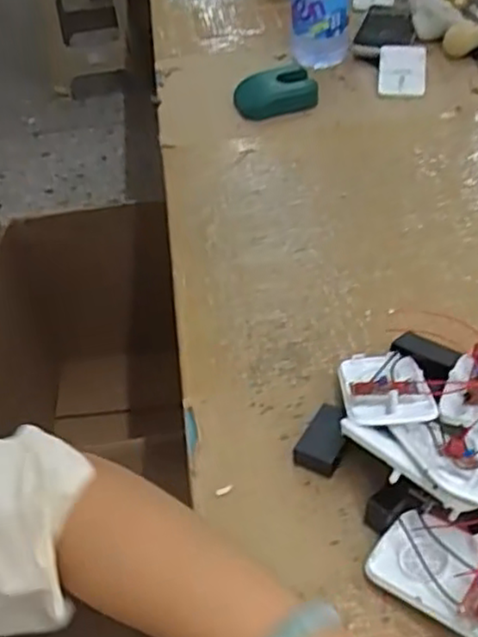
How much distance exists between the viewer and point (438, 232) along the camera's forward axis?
651mm

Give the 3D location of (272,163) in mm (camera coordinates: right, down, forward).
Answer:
(36, -159, 754)

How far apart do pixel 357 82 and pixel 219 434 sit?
0.548 m

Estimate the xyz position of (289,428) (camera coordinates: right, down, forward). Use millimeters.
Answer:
(37, 82, 492)

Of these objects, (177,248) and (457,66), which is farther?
(457,66)

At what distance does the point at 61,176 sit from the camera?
217.5 centimetres

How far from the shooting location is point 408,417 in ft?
1.419

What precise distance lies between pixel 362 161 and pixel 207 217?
0.598 feet

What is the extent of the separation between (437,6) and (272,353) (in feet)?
2.126

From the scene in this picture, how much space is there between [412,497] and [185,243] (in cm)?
34.2

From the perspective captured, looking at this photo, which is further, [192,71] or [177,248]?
[192,71]

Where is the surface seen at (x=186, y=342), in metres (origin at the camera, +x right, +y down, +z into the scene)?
(-0.043, 0.023, 0.570)

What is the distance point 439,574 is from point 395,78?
0.635m

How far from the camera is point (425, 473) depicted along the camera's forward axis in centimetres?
38.7

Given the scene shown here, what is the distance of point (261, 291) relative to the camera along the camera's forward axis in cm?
60.0

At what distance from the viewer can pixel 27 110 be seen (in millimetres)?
2435

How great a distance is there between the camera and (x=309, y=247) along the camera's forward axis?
0.641m

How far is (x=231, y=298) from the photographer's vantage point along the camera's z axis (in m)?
0.597

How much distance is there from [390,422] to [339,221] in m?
0.284

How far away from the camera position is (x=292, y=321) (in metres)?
0.571
